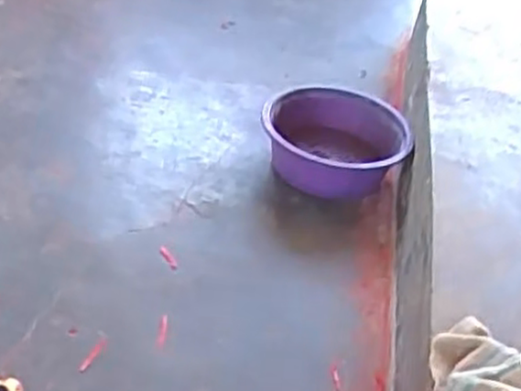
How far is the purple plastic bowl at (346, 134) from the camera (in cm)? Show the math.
Opposite edges: (264, 131), (411, 131)
Actual size ≈ 28.2 cm
Apparent size = 411 − 264 = 147 px
Focal length ≈ 720 px
Depth = focal length × actual size ÷ apparent size = 720 × 28.2 ÷ 147 = 138.1 cm
